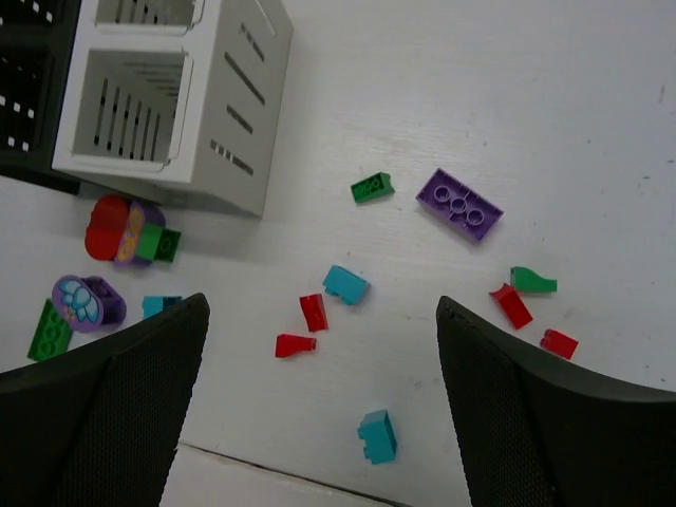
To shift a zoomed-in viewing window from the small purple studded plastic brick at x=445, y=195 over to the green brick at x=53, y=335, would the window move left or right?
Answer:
left
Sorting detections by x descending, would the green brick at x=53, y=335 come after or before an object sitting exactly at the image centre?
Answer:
after
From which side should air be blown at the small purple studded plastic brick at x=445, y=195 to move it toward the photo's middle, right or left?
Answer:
right
